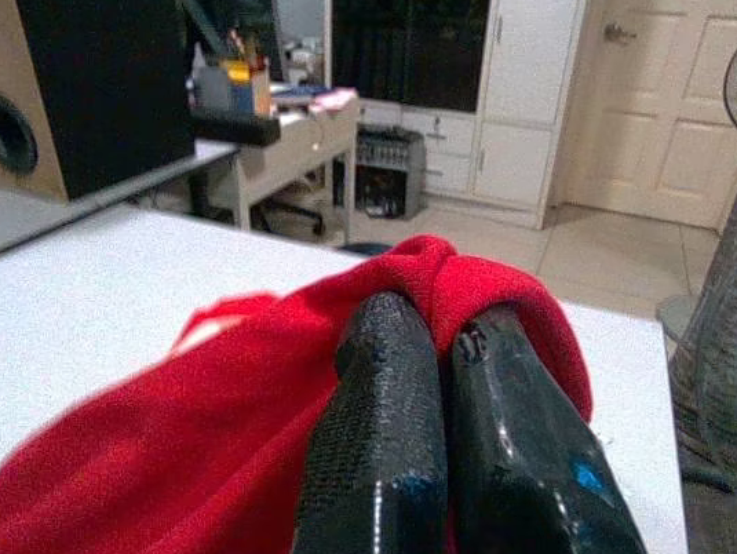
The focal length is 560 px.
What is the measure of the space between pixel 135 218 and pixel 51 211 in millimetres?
115

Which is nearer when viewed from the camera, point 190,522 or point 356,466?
point 356,466

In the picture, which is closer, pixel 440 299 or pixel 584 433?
pixel 584 433

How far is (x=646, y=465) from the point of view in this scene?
393mm

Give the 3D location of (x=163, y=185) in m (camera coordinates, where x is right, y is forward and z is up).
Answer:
(-0.327, 0.887, 0.145)

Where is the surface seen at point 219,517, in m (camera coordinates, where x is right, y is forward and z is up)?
(-0.026, 0.096, -0.042)

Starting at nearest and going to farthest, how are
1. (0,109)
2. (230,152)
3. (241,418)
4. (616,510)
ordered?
1. (616,510)
2. (241,418)
3. (0,109)
4. (230,152)

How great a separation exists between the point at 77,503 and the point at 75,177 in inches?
30.32

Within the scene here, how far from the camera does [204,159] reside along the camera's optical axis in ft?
3.196

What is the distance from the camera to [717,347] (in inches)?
23.58

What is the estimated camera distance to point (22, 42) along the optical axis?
2.210 feet

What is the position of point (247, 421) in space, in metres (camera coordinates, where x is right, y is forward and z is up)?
(-0.024, 0.110, -0.028)

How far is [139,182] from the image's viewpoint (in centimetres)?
86.2

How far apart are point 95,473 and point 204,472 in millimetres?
22

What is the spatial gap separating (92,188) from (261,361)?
2.612ft

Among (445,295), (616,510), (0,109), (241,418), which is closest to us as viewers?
(616,510)

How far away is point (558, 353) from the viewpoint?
91 millimetres

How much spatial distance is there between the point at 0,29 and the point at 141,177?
26.0 centimetres

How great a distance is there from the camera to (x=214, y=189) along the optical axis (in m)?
1.110

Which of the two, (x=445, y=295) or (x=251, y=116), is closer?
(x=445, y=295)

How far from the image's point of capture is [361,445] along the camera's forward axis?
0.197 ft

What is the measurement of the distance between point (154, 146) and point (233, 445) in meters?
0.870

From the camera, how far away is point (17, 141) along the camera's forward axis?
774mm
